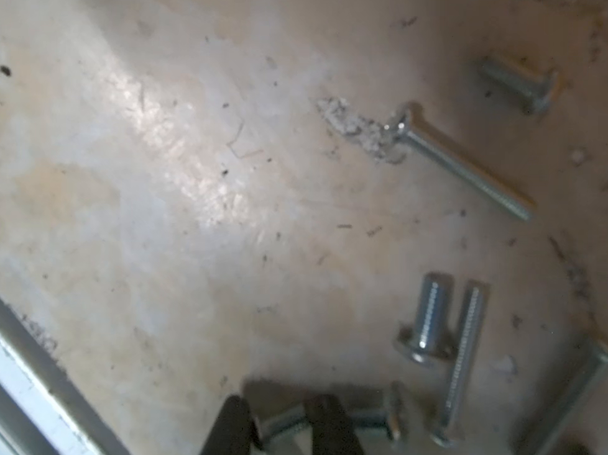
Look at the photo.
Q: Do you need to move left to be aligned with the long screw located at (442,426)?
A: no
